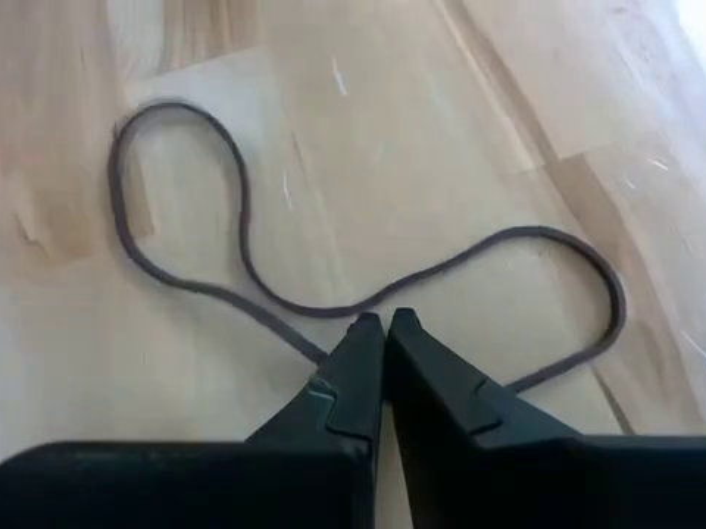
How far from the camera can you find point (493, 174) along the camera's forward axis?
0.13 meters

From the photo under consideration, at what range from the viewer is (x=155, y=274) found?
12.5cm

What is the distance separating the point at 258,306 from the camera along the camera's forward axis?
0.405 ft

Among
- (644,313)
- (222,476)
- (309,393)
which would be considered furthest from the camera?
(644,313)

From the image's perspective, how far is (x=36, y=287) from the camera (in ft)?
0.41

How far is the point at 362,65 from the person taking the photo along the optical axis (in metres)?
0.14

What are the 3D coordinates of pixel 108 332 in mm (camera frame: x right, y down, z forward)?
(-63, 18, 122)

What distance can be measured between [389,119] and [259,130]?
37 mm

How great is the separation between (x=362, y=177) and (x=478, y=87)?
1.76 inches

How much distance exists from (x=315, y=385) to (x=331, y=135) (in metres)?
0.09

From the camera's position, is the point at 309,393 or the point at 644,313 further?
the point at 644,313

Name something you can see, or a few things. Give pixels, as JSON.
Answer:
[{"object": "black rubber band", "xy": [328, 312]}]

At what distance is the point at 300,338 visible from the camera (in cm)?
12.1

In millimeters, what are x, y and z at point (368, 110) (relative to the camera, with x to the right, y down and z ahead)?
(4, -45, 139)

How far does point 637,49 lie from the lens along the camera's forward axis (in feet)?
0.46

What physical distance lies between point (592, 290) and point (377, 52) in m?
0.09

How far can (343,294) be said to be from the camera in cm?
12.4

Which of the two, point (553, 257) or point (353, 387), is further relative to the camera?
point (553, 257)
